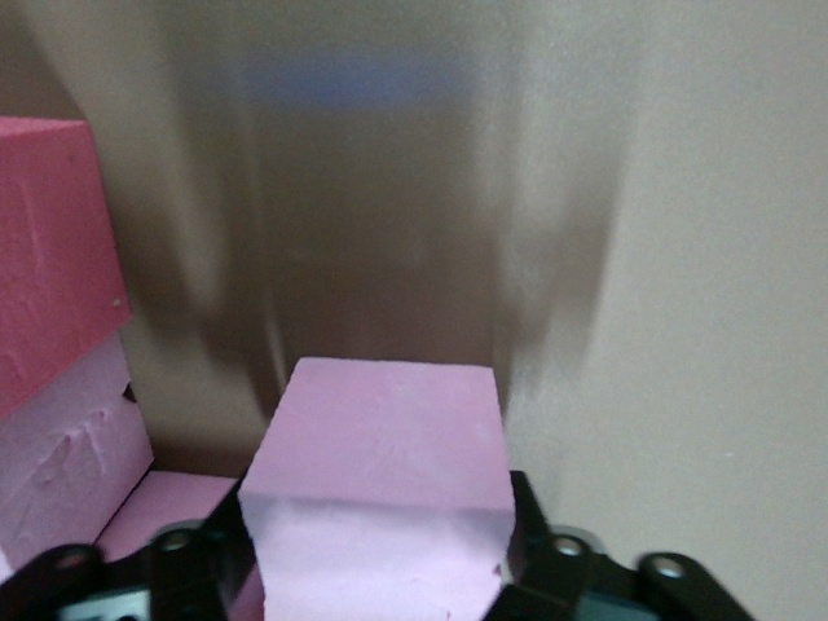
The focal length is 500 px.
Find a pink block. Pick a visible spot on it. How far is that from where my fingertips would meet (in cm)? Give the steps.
Where the fingertips would meet: pixel (386, 505), depth: about 16.4 cm
Pink block: pixel (61, 283), depth: about 12.8 cm
Forward = object depth - fingertip depth = 12.8 - 16.4 = -3.6 cm
Right of the fingertips: about -8.2 cm
Down from the fingertips: about -7.1 cm
Straight-line distance = sqrt(forward^2 + right^2 + down^2) = sqrt((-3.6)^2 + (-8.2)^2 + (-7.1)^2) = 11.4 cm
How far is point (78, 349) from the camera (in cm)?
13.5
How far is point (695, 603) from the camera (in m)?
0.092
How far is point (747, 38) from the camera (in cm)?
11.6
